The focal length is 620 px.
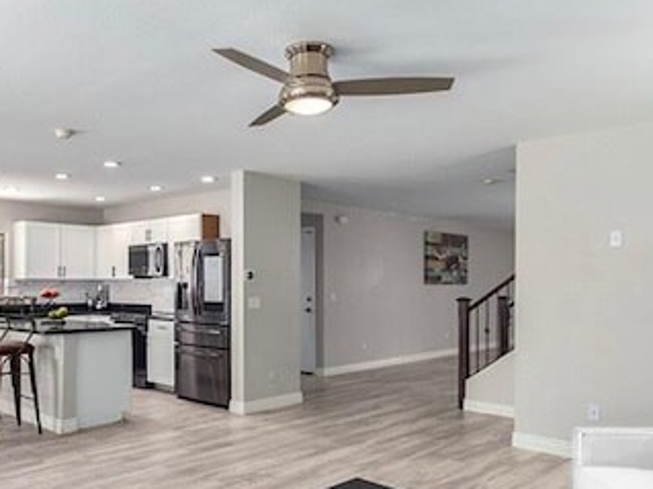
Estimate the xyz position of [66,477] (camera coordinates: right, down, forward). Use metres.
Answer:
(-1.78, 1.60, 4.04)

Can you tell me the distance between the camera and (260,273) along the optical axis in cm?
664

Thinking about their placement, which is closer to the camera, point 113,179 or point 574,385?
point 574,385

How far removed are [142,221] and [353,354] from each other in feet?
12.1

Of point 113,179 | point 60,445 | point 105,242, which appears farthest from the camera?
point 105,242

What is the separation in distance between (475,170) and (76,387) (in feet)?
14.4

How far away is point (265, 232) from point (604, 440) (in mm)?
4122

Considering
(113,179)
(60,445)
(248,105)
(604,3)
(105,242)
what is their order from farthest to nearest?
(105,242) → (113,179) → (60,445) → (248,105) → (604,3)

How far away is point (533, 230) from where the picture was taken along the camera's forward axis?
17.9ft

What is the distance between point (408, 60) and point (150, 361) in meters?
5.72

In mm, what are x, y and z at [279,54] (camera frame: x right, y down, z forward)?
(-245, -939, 3059)

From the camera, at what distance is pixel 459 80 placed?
12.0 ft

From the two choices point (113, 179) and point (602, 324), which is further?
point (113, 179)

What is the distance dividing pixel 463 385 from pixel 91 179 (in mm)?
4633

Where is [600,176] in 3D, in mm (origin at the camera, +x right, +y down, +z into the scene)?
(2027, -517, 5164)

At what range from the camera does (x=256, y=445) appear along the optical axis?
5.14m

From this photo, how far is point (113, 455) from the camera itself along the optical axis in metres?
4.62

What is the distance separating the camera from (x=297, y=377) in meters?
7.04

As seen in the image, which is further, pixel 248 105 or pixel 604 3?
pixel 248 105

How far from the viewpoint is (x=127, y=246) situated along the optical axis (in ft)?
27.1

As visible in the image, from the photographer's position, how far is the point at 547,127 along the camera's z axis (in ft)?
16.3

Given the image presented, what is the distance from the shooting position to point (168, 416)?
20.0 feet

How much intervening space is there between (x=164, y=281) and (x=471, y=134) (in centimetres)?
488
